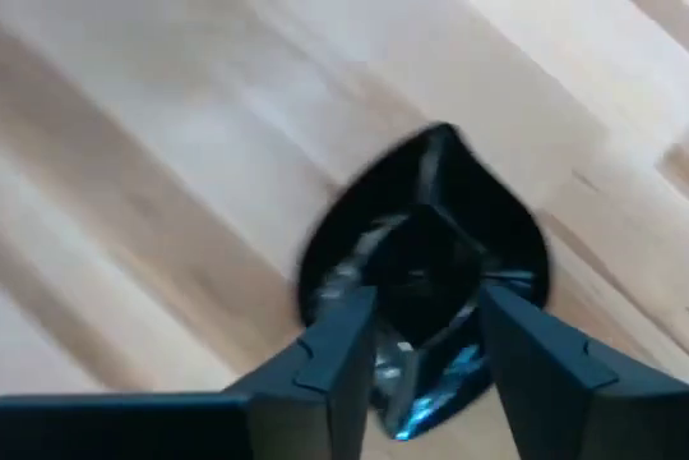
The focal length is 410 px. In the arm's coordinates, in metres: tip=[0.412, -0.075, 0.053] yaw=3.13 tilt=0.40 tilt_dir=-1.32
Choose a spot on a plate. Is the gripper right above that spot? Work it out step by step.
Plate: pixel (419, 256)
Going straight down, the gripper lands at: (434, 292)
Error right in the image ≈ -0.005 m
Error up in the image ≈ 0.011 m
Image right, in the arm's axes = (cos(yaw), sin(yaw)) = (cos(3.13), sin(3.13)) = (-1.000, 0.012)
Image up, in the arm's axes = (-sin(yaw), cos(yaw)) = (-0.012, -1.000)
Move = error right × image right + error up × image up = -0.005 × (-1.000, 0.012) + 0.011 × (-0.012, -1.000) = (0.005, -0.011) m
Target = tip + move = (0.412, -0.075) + (0.005, -0.011) = (0.417, -0.086) m
Length of the move = √(0.005² + (-0.011)²) = 0.012 m
Lined up (within 0.02 m)? 0.012 < 0.02, so yes
